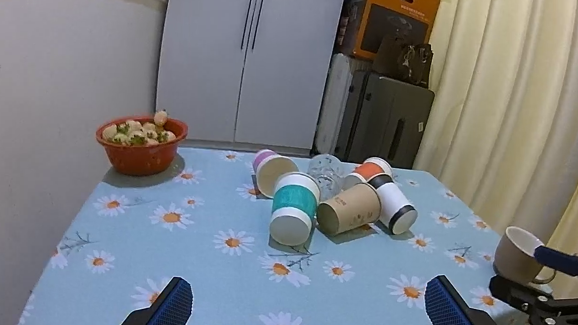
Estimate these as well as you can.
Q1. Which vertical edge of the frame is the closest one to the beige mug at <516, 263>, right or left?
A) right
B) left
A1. A) right

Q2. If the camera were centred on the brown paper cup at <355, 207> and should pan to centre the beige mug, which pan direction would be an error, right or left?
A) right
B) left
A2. B) left

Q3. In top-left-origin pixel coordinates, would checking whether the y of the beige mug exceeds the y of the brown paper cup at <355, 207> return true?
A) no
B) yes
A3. B) yes

